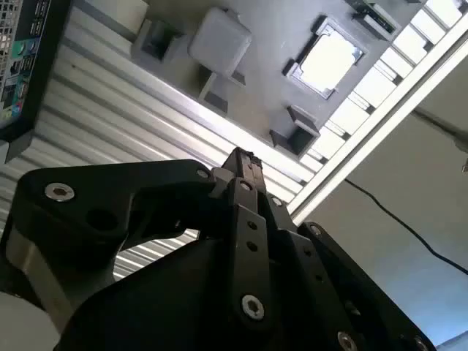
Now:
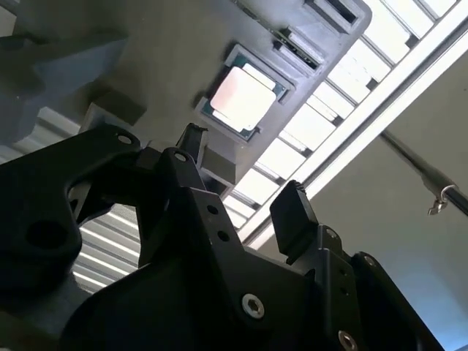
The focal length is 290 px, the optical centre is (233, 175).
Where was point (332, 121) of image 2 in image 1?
[393, 81]
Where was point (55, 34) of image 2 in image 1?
[177, 15]
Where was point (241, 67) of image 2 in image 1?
[329, 35]
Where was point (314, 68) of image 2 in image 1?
[390, 32]
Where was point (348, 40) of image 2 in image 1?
[415, 9]
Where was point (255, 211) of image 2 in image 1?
[322, 165]
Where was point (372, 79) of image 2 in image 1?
[429, 41]
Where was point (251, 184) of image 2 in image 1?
[322, 140]
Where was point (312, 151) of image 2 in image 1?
[375, 108]
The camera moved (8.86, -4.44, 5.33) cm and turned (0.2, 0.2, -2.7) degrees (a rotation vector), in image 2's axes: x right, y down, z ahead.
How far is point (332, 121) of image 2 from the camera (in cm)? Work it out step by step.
In image 1: (393, 81)
Lens distortion: small
Without the rotation = (393, 81) rotated by (-0.2, -0.2, 2.7) degrees = (396, 90)
Shift in x = 396 − 332 = 64 px
Pixels from centre = 396 − 233 = 163 px
Depth = (focal length × move right − pixels from centre × move ahead) ÷ shift = (290 × 8.86 − 163 × 5.33) ÷ 64 = (2569.4 − 868.79) ÷ 64 = 1700.61 ÷ 64 = 26.6 cm
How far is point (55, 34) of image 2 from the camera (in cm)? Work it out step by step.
In image 1: (177, 15)
Lens distortion: small
Without the rotation = (177, 15) rotated by (-0.2, -0.2, 2.7) degrees = (184, 14)
Shift in x = 184 − 55 = 129 px
Pixels from centre = 184 − 233 = -49 px
Depth = (focal length × move right − pixels from centre × move ahead) ÷ shift = (290 × 8.86 − (-49) × 5.33) ÷ 129 = (2569.4 − (-261.17)) ÷ 129 = 2830.57 ÷ 129 = 21.9 cm
